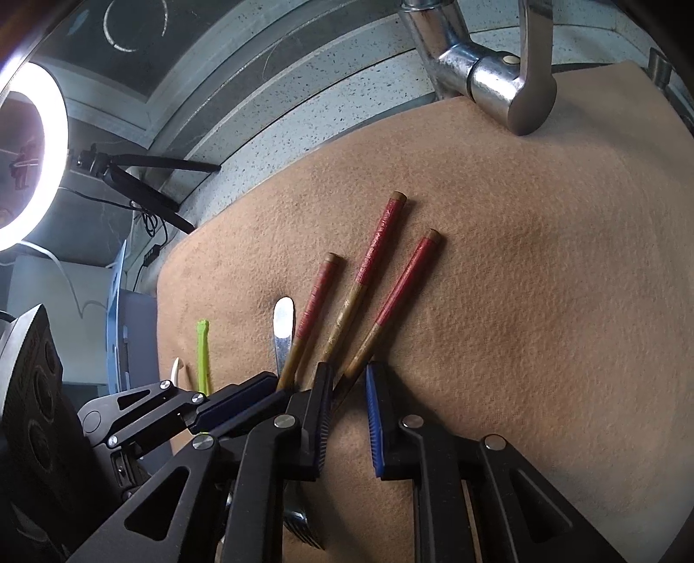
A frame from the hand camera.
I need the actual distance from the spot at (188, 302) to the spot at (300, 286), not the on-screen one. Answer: Approximately 139 mm.
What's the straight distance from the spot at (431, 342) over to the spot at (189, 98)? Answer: Approximately 467 mm.
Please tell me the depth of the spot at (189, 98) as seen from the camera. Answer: Approximately 270 mm.
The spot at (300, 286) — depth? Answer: Approximately 152 mm.
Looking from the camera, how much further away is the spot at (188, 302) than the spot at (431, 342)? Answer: Approximately 109 mm.
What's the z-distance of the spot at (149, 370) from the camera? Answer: Approximately 248 mm.
